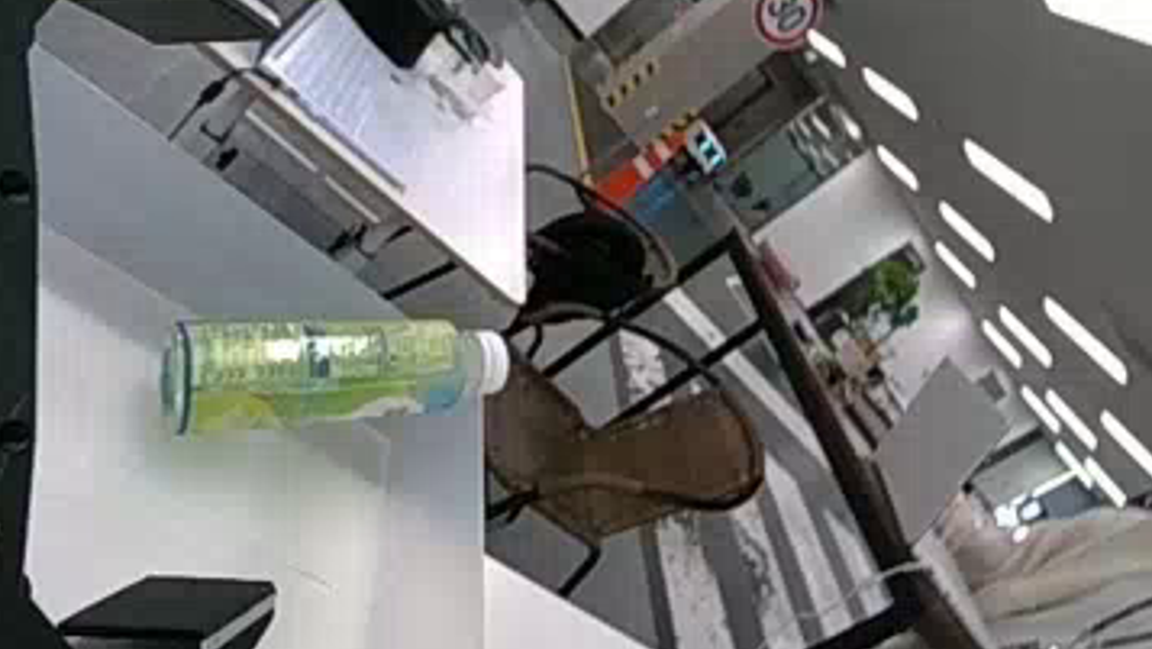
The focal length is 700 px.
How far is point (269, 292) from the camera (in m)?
0.417
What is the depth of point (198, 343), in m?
0.329
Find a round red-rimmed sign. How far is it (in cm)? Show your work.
Position in the image: (792, 11)
Opposite edges: (756, 12), (821, 12)
Size in the image = 821 − 756 = 65 px
True size ≈ 42.1 cm
Distance from the camera = focal length × true size / size in the image = 700 × 42.1 / 65 = 453.4 cm
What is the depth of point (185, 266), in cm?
39.9
